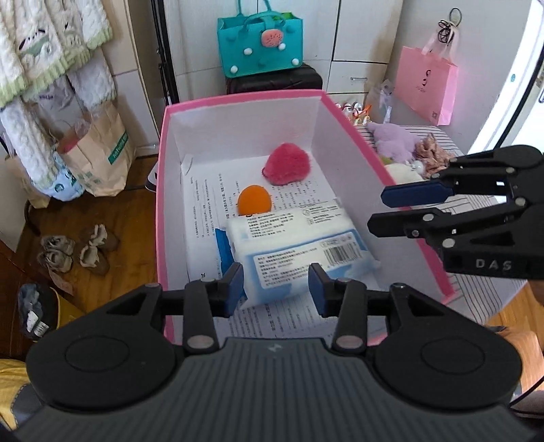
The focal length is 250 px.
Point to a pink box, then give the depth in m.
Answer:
(245, 99), 0.294 m

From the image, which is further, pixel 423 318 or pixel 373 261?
pixel 373 261

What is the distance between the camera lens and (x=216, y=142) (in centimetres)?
33.4

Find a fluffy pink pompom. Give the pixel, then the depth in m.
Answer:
[287,163], 0.330 m

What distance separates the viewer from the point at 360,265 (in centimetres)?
24.4

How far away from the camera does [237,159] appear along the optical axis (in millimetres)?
367

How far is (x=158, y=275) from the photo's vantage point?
150mm

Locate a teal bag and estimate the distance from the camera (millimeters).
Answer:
(260, 41), 720 millimeters

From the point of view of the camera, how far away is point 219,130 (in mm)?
320

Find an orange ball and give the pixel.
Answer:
[254, 205]

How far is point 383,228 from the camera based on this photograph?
0.545 feet

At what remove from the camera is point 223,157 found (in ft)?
1.175

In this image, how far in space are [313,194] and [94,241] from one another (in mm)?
1066

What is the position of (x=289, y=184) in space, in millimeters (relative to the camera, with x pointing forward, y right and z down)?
(349, 22, -35)

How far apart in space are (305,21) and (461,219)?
1.077 metres

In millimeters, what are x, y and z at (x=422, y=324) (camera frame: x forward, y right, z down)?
(60, 44, 34)

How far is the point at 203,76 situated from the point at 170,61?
0.538ft

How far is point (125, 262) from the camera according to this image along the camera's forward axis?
960 mm

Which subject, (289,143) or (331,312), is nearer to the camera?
(331,312)

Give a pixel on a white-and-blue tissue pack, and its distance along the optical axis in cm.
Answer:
(299, 245), 25.4 cm

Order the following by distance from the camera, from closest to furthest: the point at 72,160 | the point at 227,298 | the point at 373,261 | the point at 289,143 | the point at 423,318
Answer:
1. the point at 423,318
2. the point at 227,298
3. the point at 373,261
4. the point at 289,143
5. the point at 72,160

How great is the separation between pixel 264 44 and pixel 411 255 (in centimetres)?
80.8
